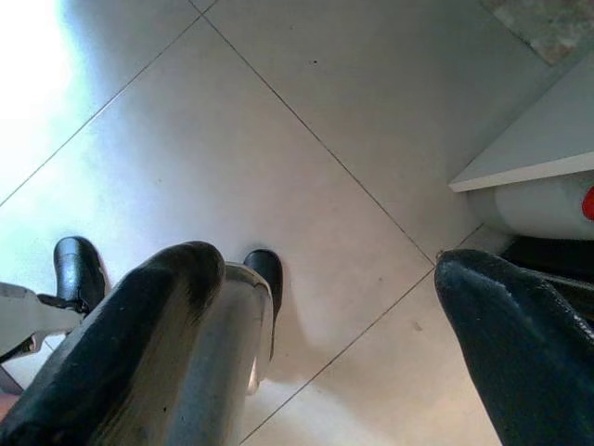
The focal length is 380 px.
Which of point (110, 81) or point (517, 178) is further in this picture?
point (110, 81)

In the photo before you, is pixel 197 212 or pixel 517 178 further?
pixel 197 212

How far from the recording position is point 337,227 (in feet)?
2.09

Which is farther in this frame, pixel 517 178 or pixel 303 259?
pixel 303 259

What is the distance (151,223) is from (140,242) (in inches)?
1.45

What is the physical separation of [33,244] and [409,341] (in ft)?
2.17

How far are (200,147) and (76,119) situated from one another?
0.22 meters

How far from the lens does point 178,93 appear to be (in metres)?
0.64

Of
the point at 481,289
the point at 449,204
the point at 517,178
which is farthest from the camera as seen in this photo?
the point at 449,204

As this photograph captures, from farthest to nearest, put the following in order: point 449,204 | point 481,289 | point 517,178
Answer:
point 449,204, point 517,178, point 481,289

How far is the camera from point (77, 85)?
64.1 centimetres

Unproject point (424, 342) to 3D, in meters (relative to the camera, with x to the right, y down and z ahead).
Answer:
(0.217, 0.208, 0.636)

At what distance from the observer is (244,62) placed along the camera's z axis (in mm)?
636

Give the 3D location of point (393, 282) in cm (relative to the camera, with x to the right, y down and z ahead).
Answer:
(16.4, 10.6, 63.6)

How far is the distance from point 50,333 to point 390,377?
51.5cm

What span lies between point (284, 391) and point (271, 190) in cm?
34.5

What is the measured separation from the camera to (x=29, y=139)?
0.64 m

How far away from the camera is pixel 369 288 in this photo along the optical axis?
637 mm

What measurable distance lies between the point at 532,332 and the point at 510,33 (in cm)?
72.8

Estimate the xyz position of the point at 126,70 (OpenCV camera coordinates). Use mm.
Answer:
(-290, -253, 640)

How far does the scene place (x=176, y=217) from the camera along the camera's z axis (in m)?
0.64

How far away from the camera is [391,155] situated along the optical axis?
2.073ft

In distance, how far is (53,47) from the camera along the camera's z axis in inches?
25.34
